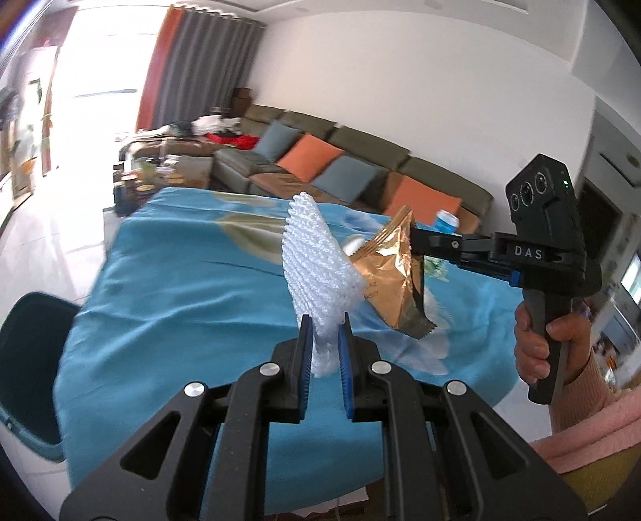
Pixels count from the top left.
The camera is separated from the spot at pixel (303, 377) by 0.077 m.
In this photo, of the spot at pixel (162, 150) and the spot at pixel (265, 332), the more distant one is the spot at pixel (162, 150).
The distance from the spot at pixel (303, 377) to the spot at pixel (162, 150) is 1.933 m.
The spot at pixel (119, 243) and the spot at pixel (205, 377) sit about 0.201 m from each other.
The spot at pixel (367, 62) sits 1.818 m from the camera.
